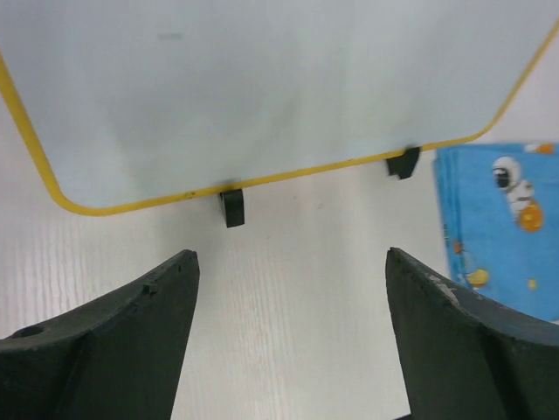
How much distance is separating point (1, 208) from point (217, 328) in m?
0.16

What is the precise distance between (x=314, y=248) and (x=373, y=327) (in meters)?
0.09

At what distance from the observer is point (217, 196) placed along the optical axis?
0.28 metres

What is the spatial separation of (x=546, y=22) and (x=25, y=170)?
363 mm

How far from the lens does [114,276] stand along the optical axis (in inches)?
9.97

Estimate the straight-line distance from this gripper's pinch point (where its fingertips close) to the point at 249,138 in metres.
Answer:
0.10

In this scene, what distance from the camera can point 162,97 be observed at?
188mm

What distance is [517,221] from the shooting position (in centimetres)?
36.9

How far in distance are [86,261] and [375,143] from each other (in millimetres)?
218

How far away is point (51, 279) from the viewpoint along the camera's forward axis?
241 mm

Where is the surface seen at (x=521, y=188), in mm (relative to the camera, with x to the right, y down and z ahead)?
(249, -22, 376)

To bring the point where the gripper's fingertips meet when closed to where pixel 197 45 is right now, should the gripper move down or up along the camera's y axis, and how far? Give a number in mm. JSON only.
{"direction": "up", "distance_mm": 95}

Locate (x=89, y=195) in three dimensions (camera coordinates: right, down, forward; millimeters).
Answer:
(-107, -8, 216)

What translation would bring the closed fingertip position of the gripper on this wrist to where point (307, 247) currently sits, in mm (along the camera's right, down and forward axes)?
(18, 11, 152)

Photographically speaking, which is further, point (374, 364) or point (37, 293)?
point (374, 364)

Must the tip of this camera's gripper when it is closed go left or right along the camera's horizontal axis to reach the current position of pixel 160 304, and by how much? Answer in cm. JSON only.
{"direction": "left", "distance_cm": 3.9}

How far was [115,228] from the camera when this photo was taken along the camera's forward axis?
25.6 centimetres

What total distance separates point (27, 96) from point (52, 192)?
2.28 inches

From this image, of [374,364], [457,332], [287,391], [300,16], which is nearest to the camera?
[457,332]

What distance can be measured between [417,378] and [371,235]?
217 millimetres

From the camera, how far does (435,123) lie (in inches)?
11.67

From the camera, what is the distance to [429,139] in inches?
12.20

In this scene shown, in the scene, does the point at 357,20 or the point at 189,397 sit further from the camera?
the point at 189,397

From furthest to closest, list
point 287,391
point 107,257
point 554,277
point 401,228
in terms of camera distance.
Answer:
1. point 554,277
2. point 401,228
3. point 287,391
4. point 107,257

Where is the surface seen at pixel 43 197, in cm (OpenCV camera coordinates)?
(-14.9, -0.8, 24.4)

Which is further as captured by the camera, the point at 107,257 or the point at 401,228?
the point at 401,228

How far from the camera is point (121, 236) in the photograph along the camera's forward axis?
10.11 inches
